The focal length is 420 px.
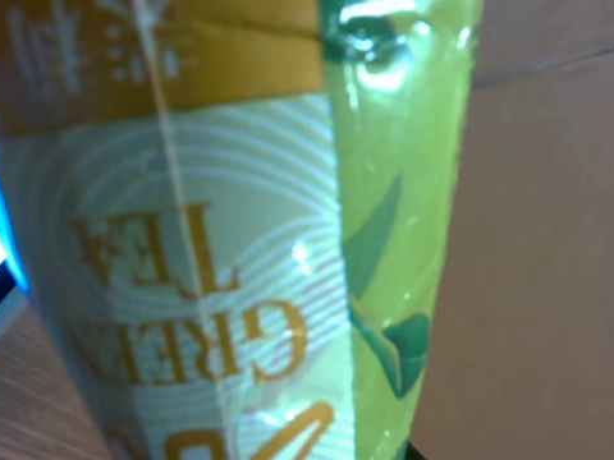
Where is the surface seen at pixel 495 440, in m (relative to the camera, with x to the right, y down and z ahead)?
(0.205, 0.230, 0.460)

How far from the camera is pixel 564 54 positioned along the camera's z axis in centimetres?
16.6

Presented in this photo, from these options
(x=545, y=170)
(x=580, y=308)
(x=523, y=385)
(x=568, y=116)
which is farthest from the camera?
(x=523, y=385)

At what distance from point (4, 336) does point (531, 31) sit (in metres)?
0.241

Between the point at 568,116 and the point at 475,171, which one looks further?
the point at 475,171

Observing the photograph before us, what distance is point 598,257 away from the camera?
9.47 inches

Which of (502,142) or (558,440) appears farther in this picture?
(558,440)

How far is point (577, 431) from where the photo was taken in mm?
406

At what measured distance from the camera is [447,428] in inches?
18.19

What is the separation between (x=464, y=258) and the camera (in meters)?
0.261

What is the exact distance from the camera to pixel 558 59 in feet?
0.550

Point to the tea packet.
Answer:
(214, 256)

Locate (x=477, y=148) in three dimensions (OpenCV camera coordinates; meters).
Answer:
(0.082, -0.039, 0.204)

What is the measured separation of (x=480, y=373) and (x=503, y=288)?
0.123m

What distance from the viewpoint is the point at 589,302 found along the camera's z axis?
0.270m

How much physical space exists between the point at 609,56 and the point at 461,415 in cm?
37.2

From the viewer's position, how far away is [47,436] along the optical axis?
172 mm
